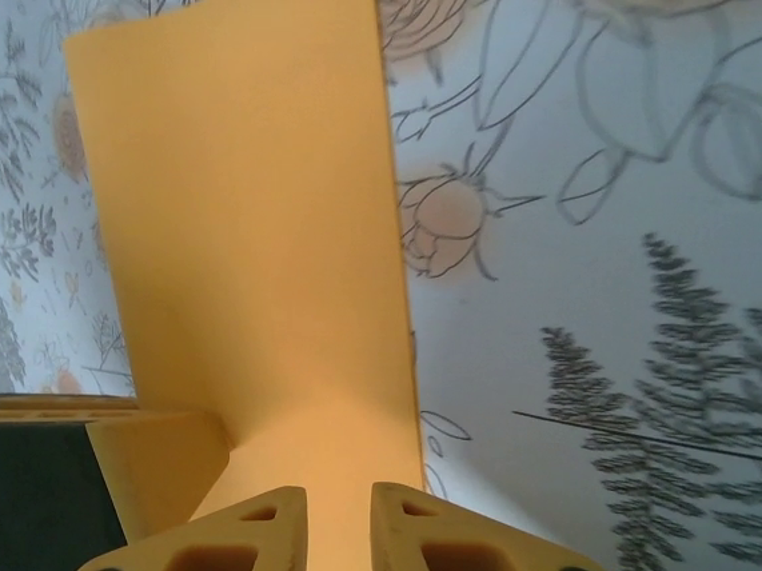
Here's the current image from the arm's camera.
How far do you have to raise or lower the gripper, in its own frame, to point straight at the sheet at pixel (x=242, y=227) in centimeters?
3.7 cm up in the tool frame.

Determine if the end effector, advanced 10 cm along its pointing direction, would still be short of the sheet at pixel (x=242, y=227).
No.

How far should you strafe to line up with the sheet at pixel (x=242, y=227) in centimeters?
It's 2.2 cm left.

